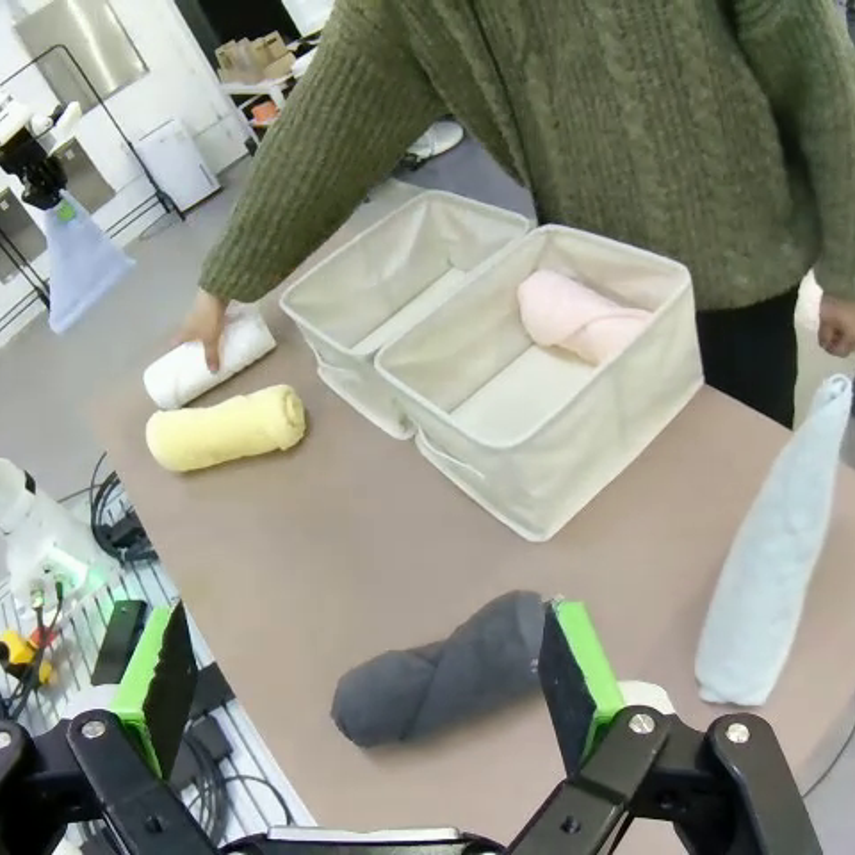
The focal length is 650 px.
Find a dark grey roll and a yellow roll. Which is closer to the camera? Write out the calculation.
Dark grey roll: at (414, 693), depth ≈ 49.0 cm
Yellow roll: at (248, 426), depth ≈ 81.1 cm
Comparison: 49.0 < 81.1
Closer: dark grey roll
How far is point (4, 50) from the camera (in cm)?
311.1
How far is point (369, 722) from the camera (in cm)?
49.8
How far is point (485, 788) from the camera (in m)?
0.484
